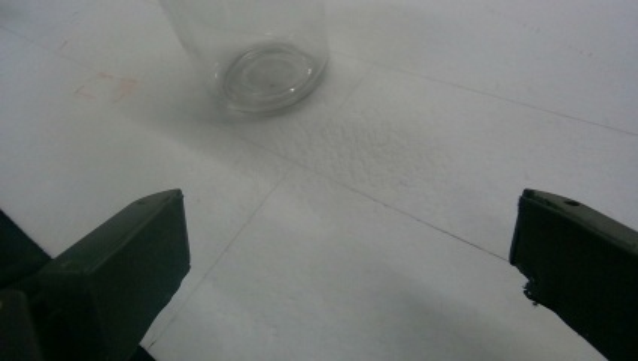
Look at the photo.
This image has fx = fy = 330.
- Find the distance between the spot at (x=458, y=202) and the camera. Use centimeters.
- The depth is 15.3 centimeters.
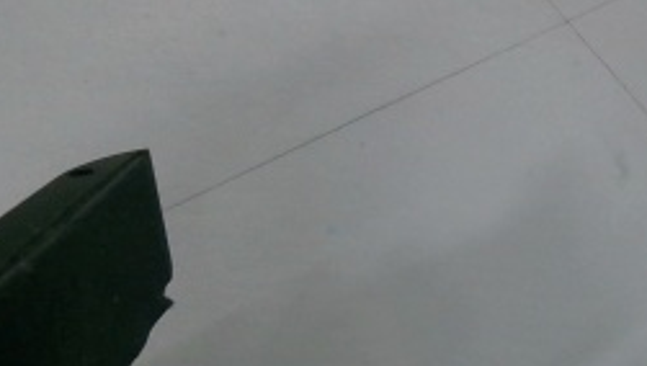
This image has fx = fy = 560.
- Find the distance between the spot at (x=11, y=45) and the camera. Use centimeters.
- The depth is 16.8 centimeters.
